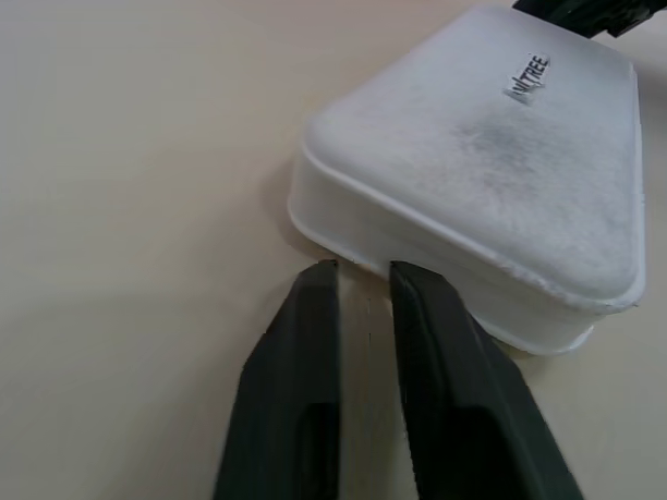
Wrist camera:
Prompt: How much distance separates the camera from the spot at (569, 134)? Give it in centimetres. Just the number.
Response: 12.5

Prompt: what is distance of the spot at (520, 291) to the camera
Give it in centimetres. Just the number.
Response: 8.9

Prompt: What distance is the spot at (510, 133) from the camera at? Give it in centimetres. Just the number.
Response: 11.8

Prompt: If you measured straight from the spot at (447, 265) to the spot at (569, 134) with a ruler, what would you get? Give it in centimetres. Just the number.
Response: 6.6

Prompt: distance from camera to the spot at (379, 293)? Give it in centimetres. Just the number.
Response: 11.2

